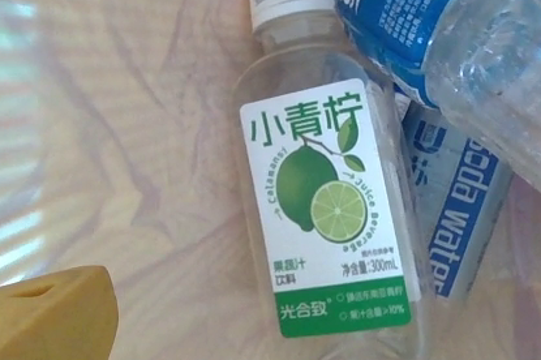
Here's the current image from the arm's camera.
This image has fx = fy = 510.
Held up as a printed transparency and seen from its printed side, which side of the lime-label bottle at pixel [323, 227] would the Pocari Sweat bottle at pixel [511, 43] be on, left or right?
right
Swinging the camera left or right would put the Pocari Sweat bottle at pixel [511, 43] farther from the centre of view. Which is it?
left
